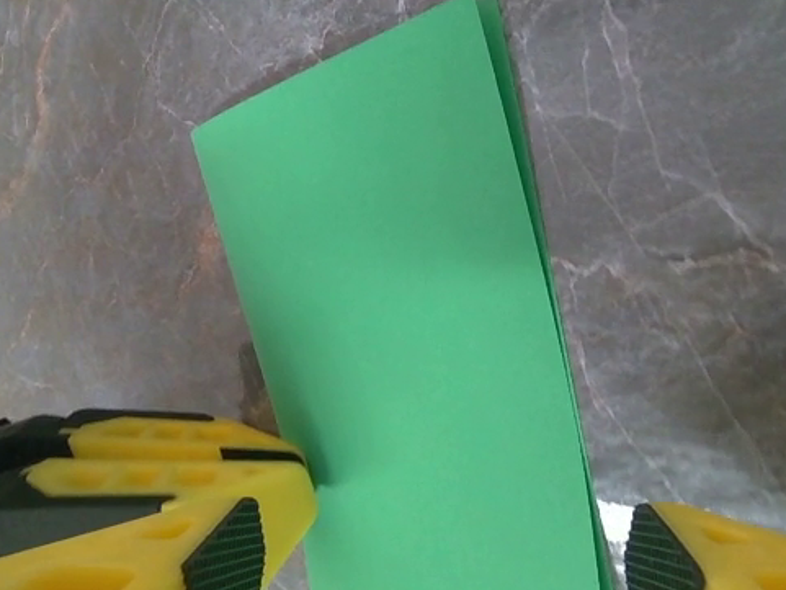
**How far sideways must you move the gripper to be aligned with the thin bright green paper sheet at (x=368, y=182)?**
Seen from the wrist camera, the thin bright green paper sheet at (x=368, y=182) is offset from the fingertips by 1.6 cm to the left.

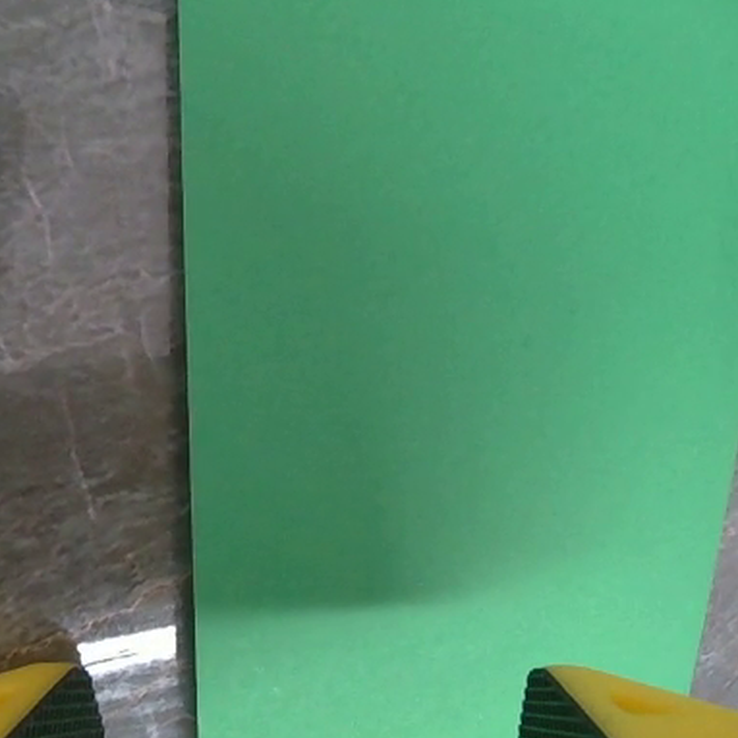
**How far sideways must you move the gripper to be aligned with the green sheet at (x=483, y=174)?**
Seen from the wrist camera, the green sheet at (x=483, y=174) is offset from the fingertips by 2.3 cm to the right.

